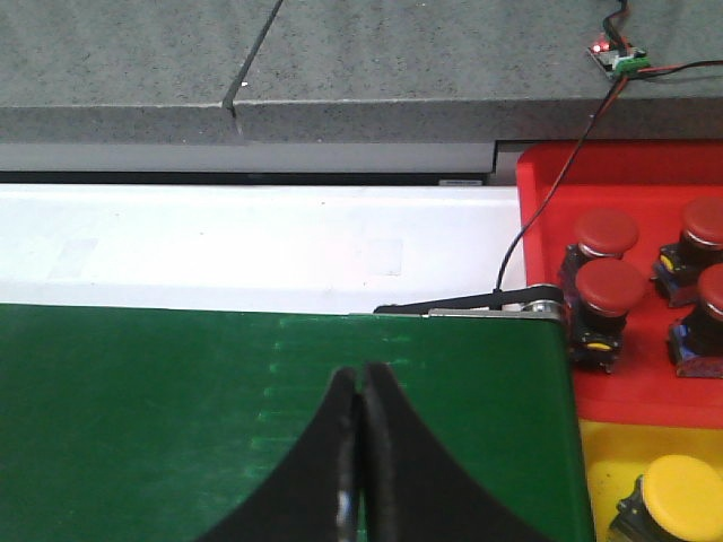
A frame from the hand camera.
Measured in 3D, the distance from the point at <486, 290> to the point at <111, 20> is 0.483 meters.
Going straight from the point at <133, 210> to the point at <170, 410> covers 0.284 meters.
Weighing the point at <170, 410> against the point at <572, 80> for camera distance, the nearer is the point at <170, 410>.
The point at <486, 290> is at a depth of 0.426 meters.
